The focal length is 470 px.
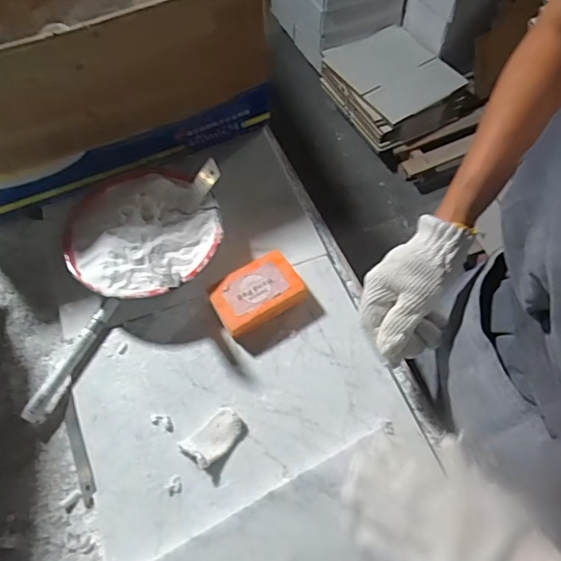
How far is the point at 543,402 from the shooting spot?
1.104ft

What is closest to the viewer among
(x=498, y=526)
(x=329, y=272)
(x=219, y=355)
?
(x=498, y=526)

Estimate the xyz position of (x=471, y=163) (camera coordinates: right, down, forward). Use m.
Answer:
(0.167, -0.102, 0.411)

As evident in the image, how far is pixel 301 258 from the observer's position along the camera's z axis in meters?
0.550

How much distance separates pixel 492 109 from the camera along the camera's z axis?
1.321 ft

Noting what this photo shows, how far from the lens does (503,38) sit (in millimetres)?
1485

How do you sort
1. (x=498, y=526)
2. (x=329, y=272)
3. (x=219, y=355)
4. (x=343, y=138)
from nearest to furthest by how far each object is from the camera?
(x=498, y=526)
(x=219, y=355)
(x=329, y=272)
(x=343, y=138)

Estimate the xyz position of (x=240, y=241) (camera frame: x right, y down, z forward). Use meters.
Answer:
(-0.047, -0.046, 0.559)

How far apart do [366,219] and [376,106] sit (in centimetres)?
37.6

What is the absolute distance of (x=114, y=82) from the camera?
49.3 cm

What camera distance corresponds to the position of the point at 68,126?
1.687 feet

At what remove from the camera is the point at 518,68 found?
392mm

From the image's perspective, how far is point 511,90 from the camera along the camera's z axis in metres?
0.393

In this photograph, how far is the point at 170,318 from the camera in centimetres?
51.4

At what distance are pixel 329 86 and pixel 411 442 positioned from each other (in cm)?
145.1

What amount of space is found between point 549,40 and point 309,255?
0.301 metres

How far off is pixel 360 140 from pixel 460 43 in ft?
1.514

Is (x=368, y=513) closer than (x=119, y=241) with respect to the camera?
Yes

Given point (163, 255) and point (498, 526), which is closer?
point (498, 526)

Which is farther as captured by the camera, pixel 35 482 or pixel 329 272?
pixel 329 272

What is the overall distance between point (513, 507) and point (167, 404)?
1.038ft

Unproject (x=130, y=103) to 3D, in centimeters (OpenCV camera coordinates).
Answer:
(-16.4, -19.4, 52.0)

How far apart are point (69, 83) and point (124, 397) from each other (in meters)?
0.317
